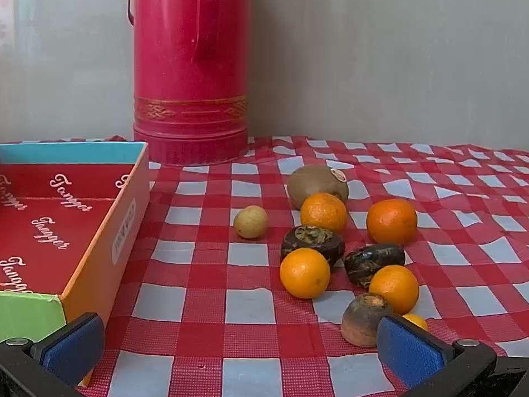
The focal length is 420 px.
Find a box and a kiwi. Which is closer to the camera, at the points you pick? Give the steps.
Box: at (18, 243), depth ≈ 29.8 cm
Kiwi: at (309, 180), depth ≈ 35.7 cm
Comparison: 29.8 < 35.7
Answer: box
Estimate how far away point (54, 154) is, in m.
0.362
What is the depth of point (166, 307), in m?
0.247
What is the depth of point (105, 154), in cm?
36.4
